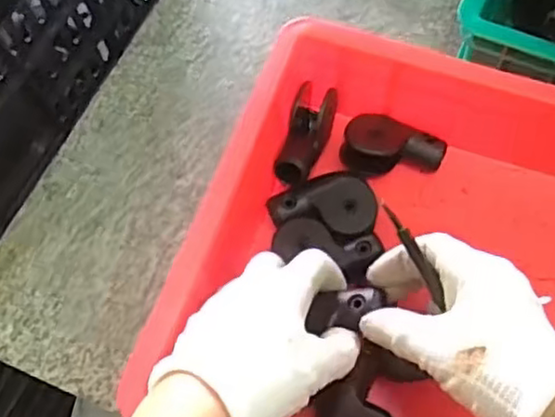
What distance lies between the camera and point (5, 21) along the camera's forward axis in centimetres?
43.0

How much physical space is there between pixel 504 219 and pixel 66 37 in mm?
333

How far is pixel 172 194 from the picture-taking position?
1.605 ft

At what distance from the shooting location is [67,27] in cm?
49.1

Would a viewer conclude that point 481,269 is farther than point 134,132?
No

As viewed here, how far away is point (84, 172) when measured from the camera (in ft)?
1.637

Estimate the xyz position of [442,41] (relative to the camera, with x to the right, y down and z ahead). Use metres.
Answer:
(0.129, -0.130, 0.521)

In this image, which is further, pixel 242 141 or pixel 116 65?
pixel 116 65

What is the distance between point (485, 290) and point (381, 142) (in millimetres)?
154

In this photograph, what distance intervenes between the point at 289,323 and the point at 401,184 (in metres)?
0.174

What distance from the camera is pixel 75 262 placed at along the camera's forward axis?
47.3 cm

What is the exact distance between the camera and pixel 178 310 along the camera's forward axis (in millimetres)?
372

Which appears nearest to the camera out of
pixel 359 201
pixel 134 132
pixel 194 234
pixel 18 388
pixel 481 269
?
pixel 481 269

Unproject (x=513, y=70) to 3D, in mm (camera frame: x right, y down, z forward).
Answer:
(161, -94, 453)

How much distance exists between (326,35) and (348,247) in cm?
13.7

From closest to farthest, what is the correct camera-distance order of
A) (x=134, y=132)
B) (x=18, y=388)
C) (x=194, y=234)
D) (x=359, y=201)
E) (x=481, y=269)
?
(x=481, y=269) → (x=194, y=234) → (x=359, y=201) → (x=134, y=132) → (x=18, y=388)

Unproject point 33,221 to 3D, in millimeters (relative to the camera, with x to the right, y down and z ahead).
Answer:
(-167, 9, 486)

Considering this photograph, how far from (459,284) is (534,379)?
0.060 metres

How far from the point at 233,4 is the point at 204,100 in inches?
3.62

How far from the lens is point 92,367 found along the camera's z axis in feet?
1.460

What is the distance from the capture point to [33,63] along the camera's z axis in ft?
1.557

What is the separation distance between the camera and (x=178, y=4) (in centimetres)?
55.6
